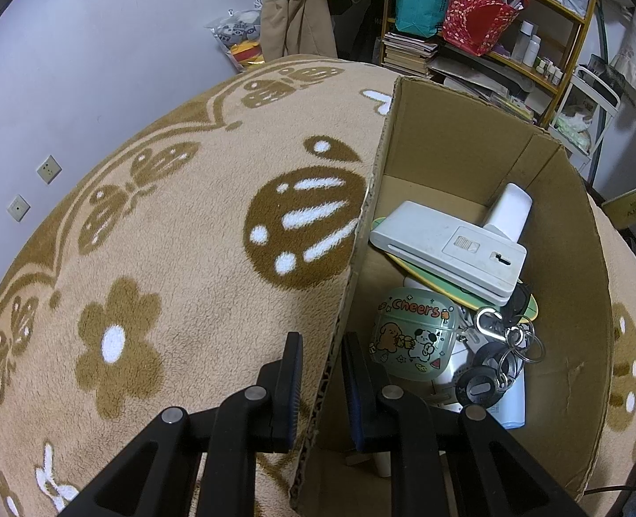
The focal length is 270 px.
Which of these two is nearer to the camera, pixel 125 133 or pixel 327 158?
pixel 327 158

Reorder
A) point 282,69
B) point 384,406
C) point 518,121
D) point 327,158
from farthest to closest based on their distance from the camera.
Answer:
point 282,69 > point 327,158 > point 518,121 > point 384,406

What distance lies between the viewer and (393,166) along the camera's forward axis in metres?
0.23

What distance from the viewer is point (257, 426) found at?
2.60 inches

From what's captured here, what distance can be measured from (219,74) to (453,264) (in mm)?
1223

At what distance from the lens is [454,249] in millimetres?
158

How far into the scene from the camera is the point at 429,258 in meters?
0.16

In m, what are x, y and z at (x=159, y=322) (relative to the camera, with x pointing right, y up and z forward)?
(-0.123, -0.048, 0.184)

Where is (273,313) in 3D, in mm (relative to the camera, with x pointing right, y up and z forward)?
(-31, -38, 187)

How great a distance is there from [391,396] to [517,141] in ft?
0.66

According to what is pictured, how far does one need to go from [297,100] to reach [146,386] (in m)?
0.36

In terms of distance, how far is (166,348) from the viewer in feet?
0.57

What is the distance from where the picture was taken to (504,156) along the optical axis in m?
0.17

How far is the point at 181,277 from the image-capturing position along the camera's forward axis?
0.20 meters

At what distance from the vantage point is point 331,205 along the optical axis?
22.9 centimetres

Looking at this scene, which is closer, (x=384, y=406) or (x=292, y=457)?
(x=384, y=406)

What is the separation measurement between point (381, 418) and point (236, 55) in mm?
1198

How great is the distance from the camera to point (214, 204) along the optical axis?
0.23 meters

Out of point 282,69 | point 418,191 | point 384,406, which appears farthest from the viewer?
point 282,69

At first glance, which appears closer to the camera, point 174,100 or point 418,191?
point 418,191

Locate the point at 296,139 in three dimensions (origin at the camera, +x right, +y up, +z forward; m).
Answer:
(-0.023, 0.129, 0.275)

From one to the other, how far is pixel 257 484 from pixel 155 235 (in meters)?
0.22

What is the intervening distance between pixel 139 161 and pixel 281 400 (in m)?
0.35
